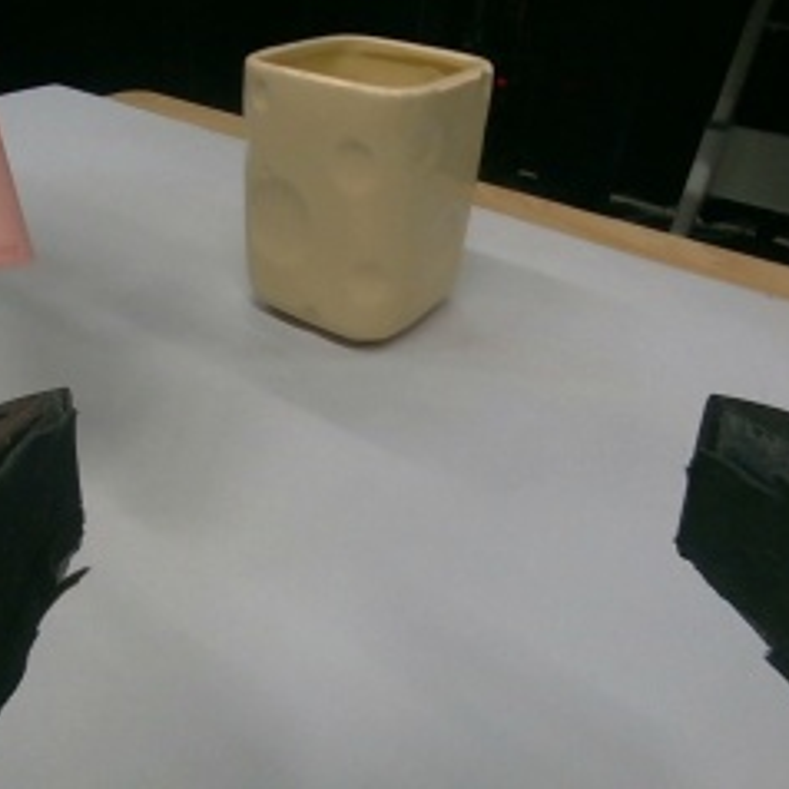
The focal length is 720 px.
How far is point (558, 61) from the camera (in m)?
1.623
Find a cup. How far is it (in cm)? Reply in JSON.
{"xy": [369, 183], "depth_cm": 27.1}
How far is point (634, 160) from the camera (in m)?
1.610
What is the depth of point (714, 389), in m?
0.306
